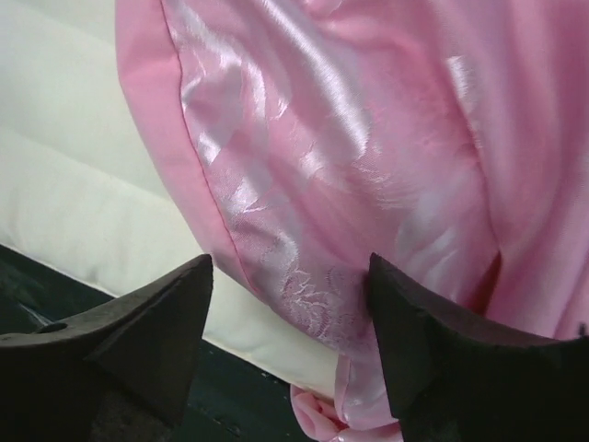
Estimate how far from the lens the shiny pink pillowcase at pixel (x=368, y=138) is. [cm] 15.3
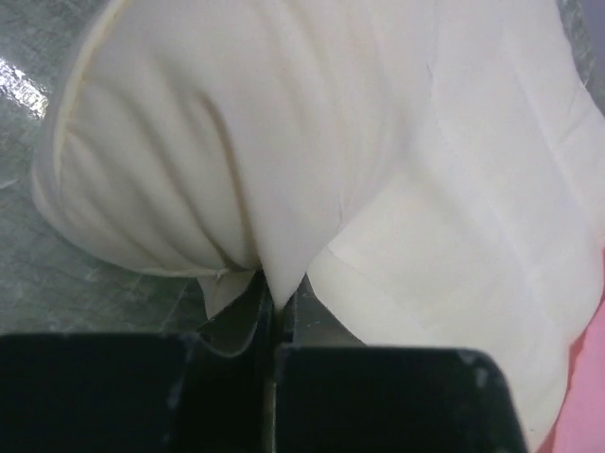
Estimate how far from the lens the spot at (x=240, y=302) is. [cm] 10.1
